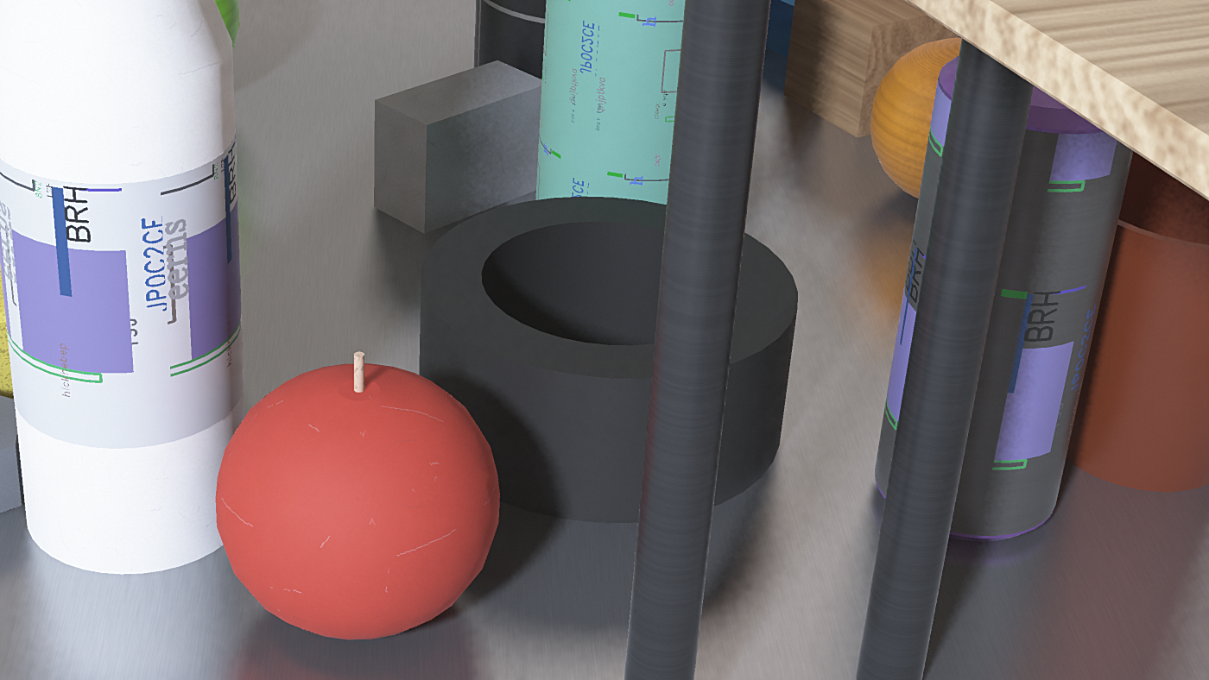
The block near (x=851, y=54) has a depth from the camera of 31.1 in.
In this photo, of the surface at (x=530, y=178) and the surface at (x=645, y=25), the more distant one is the surface at (x=530, y=178).
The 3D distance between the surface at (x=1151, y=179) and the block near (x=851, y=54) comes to 8.2 in.
